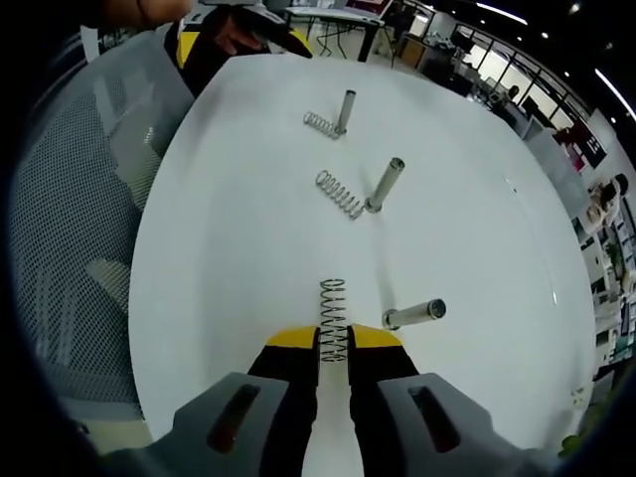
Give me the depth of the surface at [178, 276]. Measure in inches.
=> 5.1 in
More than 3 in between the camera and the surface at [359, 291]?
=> yes
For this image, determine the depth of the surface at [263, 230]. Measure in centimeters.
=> 16.2 cm
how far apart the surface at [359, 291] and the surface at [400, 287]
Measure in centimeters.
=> 3.7 cm
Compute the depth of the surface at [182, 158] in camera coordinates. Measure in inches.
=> 7.2 in
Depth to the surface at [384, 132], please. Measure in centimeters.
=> 26.5 cm
